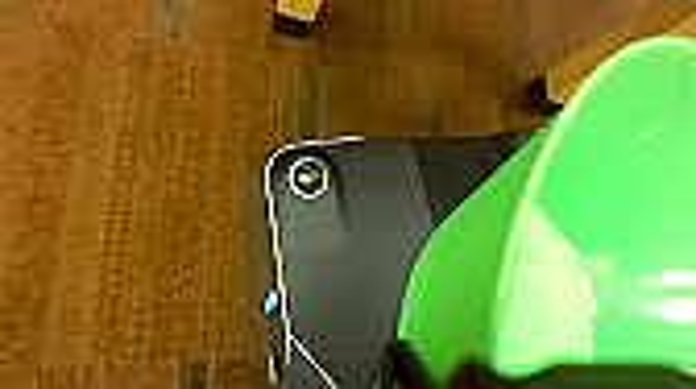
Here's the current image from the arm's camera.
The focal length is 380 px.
The spot at pixel (x=22, y=262) is less than 36 cm from camera, true? Yes or no?
=> no
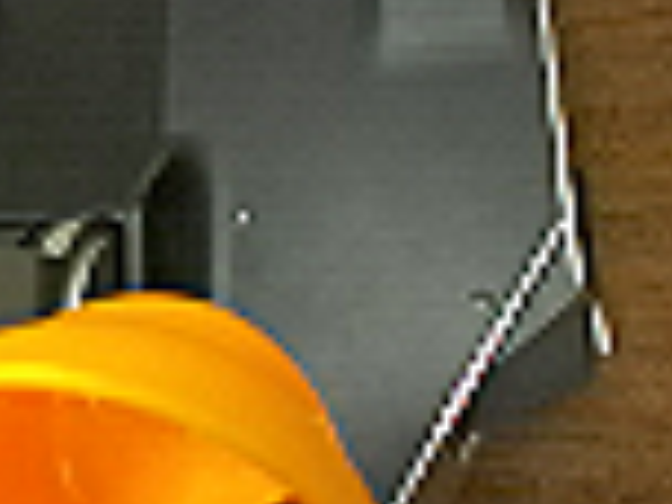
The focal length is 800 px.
The spot at pixel (x=13, y=411) is less than 10 cm from camera, true? Yes or no?
=> no
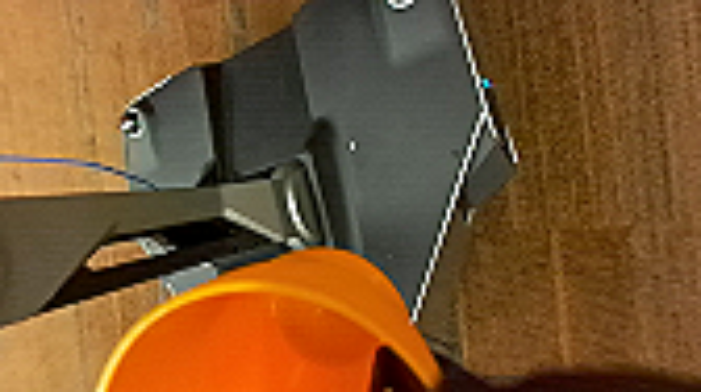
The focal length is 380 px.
The spot at pixel (x=452, y=123) is less than 30 cm from camera, true? Yes or no?
=> no
